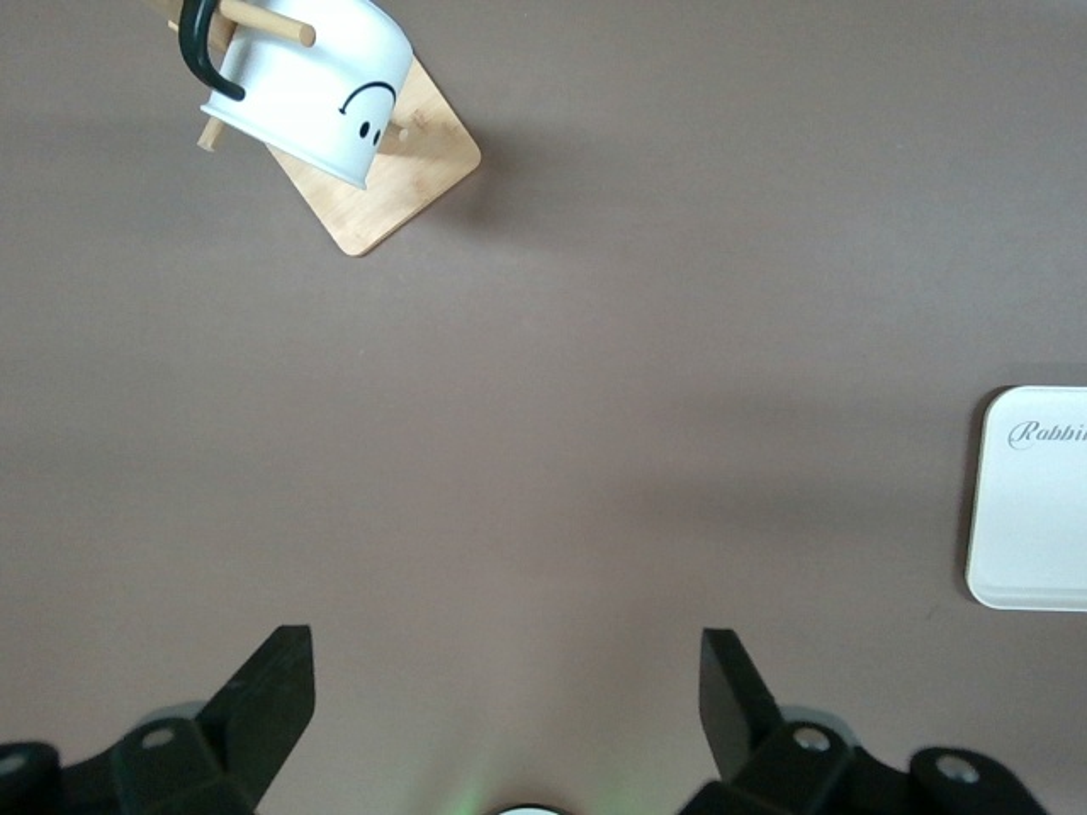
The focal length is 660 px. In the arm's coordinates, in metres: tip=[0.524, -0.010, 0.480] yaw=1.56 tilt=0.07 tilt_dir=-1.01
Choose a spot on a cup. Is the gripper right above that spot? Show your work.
Cup: pixel (315, 94)
Spot straight below the gripper: (569, 414)
Error right in the image ≈ -0.119 m
Error up in the image ≈ 0.207 m
Image right, in the arm's axes = (cos(yaw), sin(yaw)) = (cos(1.56), sin(1.56)) = (0.011, 1.000)
Image up, in the arm's axes = (-sin(yaw), cos(yaw)) = (-1.000, 0.011)
Move = error right × image right + error up × image up = -0.119 × (0.011, 1.000) + 0.207 × (-1.000, 0.011) = (-0.208, -0.117) m
Target = tip + move = (0.524, -0.010) + (-0.208, -0.117) = (0.316, -0.127) m
Distance to move = √((-0.208)² + (-0.117)²) = 0.239 m
Lined up (within 0.02 m)? 0.239 ≥ 0.02, so no
